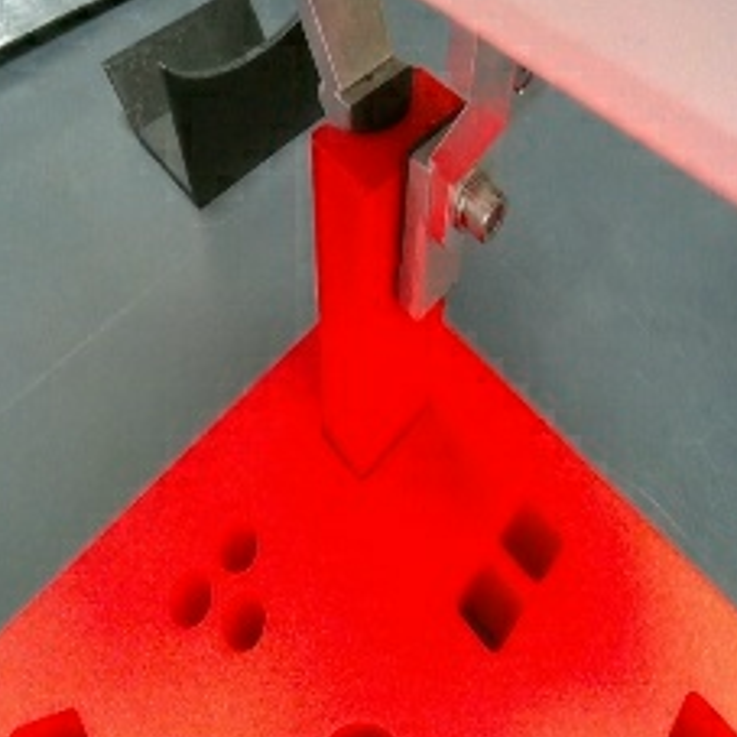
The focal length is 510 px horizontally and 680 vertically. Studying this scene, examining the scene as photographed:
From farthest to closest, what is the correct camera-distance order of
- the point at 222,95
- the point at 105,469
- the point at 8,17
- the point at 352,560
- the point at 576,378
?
the point at 8,17
the point at 222,95
the point at 576,378
the point at 105,469
the point at 352,560

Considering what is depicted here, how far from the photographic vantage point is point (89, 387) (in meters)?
0.271

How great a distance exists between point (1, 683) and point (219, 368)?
5.64 inches

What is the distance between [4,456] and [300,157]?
0.224 metres

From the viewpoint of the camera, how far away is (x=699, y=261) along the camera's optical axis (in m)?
0.319

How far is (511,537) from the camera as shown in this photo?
0.200 m

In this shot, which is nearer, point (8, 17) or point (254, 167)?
point (254, 167)

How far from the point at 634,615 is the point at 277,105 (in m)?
0.299

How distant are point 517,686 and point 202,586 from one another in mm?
110

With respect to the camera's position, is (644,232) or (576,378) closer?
(576,378)

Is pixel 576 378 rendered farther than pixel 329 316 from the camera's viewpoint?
Yes

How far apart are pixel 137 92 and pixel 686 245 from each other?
0.380 meters

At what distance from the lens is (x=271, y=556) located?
0.182m

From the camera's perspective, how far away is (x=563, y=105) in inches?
15.37

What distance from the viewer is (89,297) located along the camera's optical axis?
29.9cm

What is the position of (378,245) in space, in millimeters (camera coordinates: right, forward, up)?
(3, 138, 25)

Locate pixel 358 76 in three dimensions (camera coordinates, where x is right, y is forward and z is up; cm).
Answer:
(-0.2, 12.6, 5.5)

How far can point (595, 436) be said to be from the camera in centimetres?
26.2

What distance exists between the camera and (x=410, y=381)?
18.8 cm

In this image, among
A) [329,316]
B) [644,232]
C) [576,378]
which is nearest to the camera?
[329,316]

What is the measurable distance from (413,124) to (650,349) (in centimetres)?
21.7

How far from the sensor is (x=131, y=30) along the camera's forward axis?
432mm

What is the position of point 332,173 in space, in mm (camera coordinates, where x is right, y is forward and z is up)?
(-9, 130, 38)
